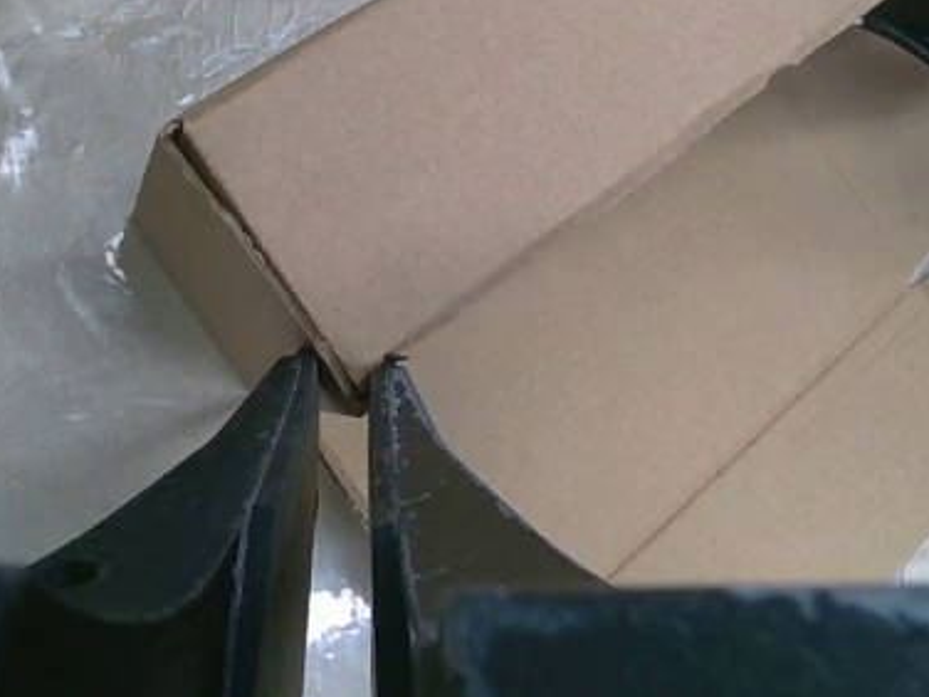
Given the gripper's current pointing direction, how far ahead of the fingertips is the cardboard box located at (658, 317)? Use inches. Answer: Roughly 2.8 inches ahead of the tips.
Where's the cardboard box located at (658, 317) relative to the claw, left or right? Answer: Hmm, right.
